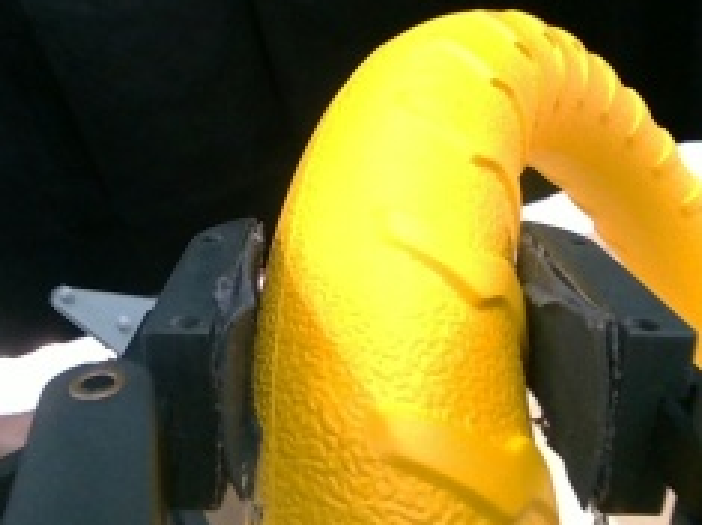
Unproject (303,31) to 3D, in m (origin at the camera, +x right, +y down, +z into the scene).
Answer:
(-0.089, -0.430, 1.186)

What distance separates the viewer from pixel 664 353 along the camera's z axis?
0.242ft

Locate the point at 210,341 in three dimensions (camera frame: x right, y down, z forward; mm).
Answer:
(-16, 9, 75)

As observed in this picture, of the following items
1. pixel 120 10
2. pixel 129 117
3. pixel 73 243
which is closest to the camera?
pixel 120 10

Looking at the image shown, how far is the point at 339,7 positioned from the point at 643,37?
63.8cm

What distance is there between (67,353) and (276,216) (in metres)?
0.538

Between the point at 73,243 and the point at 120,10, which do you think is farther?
the point at 73,243

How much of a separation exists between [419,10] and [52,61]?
66.6 centimetres

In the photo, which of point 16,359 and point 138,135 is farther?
point 16,359

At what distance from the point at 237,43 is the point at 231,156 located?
22.2cm

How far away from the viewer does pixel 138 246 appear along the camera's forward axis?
1.328 meters

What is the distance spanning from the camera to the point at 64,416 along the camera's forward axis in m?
0.066

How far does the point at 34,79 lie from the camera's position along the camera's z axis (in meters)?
1.101

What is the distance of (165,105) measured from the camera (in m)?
1.184

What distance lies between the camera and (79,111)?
45.21 inches

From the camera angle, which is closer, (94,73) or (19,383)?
(94,73)

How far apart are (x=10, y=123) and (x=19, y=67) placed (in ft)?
0.360

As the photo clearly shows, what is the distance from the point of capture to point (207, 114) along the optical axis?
1.217 metres

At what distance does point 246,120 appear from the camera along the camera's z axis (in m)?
1.248

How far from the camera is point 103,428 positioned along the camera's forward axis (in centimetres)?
6.5

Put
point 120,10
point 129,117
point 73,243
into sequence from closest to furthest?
point 120,10, point 129,117, point 73,243

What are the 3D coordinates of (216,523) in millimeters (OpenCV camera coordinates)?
(-62, 120, 302)

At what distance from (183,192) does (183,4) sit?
0.362 meters
